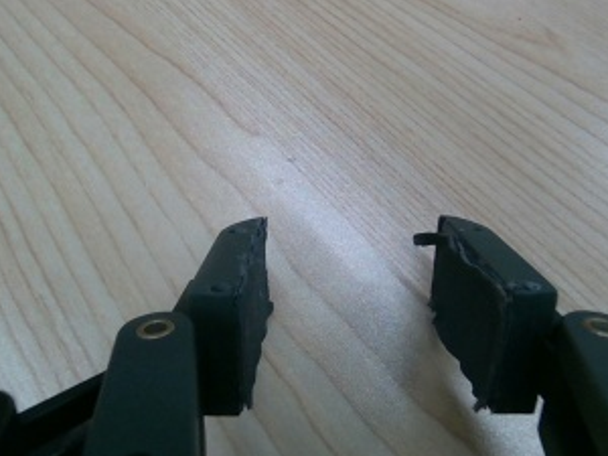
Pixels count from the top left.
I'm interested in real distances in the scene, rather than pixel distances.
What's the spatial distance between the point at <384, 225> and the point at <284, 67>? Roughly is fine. They're about 63 millimeters apart.
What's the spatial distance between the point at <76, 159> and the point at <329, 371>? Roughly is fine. They're about 96 millimeters apart.
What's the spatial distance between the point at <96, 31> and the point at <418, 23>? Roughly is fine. They're about 111 millimeters apart.
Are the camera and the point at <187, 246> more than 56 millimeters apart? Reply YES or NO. YES
